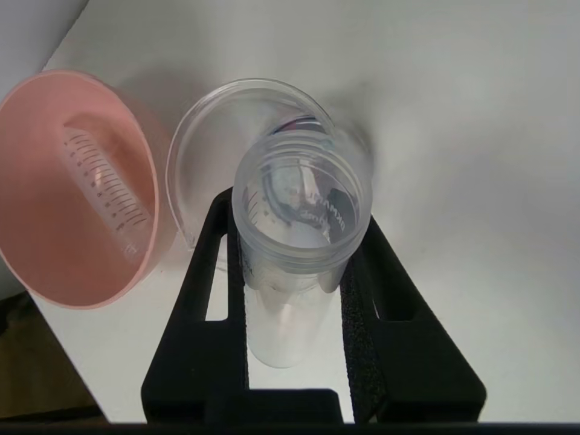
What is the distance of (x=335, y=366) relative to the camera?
0.28 metres

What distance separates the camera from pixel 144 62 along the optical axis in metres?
0.29

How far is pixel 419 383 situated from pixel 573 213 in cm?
20.5

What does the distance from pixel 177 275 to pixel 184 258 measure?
0.02 meters

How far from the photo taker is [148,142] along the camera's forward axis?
0.676 ft

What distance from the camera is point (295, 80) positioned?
0.26 metres

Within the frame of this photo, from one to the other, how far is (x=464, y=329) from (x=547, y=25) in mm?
175

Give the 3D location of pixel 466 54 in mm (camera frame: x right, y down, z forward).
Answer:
(99, -92, 227)

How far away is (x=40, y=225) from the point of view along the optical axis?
0.28m

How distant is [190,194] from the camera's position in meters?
0.17

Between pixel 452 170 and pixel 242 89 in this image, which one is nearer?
pixel 242 89

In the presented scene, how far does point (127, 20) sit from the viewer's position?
0.29 m

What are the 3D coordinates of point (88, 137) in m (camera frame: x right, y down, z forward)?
(-0.147, -0.059, 0.271)

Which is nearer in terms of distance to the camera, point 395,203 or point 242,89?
point 242,89

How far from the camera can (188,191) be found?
0.17m

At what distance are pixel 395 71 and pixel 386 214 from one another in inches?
3.40

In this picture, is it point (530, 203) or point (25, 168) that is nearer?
point (530, 203)

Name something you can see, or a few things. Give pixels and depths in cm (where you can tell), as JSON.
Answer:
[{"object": "clear test tube", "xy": [302, 199]}, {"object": "pink bowl", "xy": [52, 253], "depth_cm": 27.4}]
